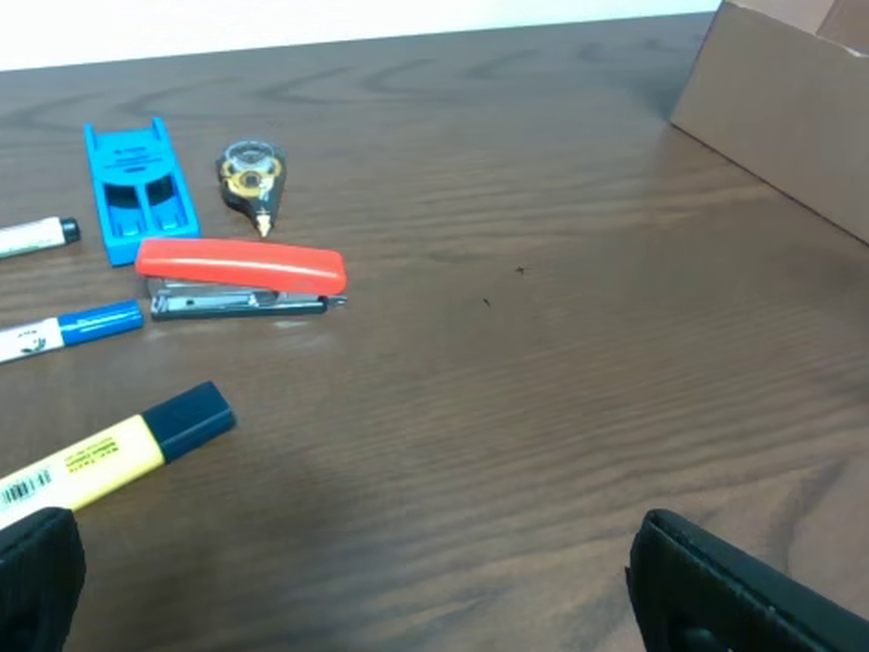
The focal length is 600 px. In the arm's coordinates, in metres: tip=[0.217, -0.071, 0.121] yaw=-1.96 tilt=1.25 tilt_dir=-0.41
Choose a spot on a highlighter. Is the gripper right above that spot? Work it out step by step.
Highlighter: pixel (83, 467)
Spot straight below the gripper: below the picture
Gap right in the picture: about -0.099 m
Gap up in the picture: about 0.084 m
Picture right, in the arm's axes = (cos(yaw), sin(yaw)) = (cos(-1.96), sin(-1.96)) = (-0.379, -0.925)
Picture up, in the arm's axes = (-sin(yaw), cos(yaw)) = (0.925, -0.379)
Move = gap right * picture right + gap up * picture up = -0.099 * (-0.379, -0.925) + 0.084 * (0.925, -0.379) = (0.115, 0.060) m
Goal = tip + move = (0.217, -0.071) + (0.115, 0.060) = (0.332, -0.011) m
Distance to move = sqrt(0.115^2 + 0.060^2) = 0.130 m
Lined up (within 0.02 m)? 0.130 >= 0.02, so no
